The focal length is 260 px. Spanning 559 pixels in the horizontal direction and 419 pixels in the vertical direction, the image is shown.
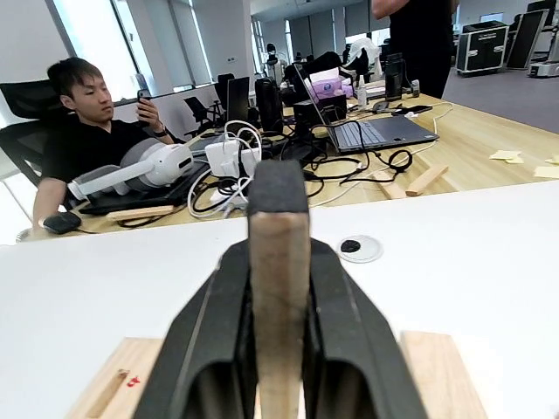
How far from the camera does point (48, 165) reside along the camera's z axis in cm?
103.7

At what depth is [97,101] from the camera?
3.688 feet

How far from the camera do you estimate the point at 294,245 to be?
0.058 meters

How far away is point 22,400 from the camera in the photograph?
0.246 metres

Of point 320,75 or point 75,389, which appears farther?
point 320,75

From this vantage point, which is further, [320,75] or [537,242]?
[320,75]

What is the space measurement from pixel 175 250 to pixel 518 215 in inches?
19.36

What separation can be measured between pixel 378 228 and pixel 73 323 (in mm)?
418

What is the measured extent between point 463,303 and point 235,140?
1.710 ft

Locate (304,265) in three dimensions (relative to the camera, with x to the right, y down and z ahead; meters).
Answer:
(0.006, 0.009, 0.060)

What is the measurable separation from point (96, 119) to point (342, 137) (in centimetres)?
106.2

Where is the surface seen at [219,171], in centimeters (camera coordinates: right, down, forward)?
(-13.8, -12.6, 61.9)

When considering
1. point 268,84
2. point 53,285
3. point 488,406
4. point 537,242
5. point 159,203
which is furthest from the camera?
point 268,84

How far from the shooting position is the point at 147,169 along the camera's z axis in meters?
0.608

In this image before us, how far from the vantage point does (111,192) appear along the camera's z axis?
708 mm

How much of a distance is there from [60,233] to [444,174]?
816 mm

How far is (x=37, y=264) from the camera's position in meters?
0.482

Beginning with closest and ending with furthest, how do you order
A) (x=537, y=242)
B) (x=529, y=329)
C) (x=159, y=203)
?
(x=529, y=329), (x=537, y=242), (x=159, y=203)

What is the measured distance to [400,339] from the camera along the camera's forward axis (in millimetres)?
218

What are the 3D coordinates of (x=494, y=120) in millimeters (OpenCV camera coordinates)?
(582, -282, 713)

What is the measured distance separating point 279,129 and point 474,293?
1.018m

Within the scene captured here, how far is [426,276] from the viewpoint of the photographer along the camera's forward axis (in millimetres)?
288

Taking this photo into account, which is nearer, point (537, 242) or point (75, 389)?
point (75, 389)
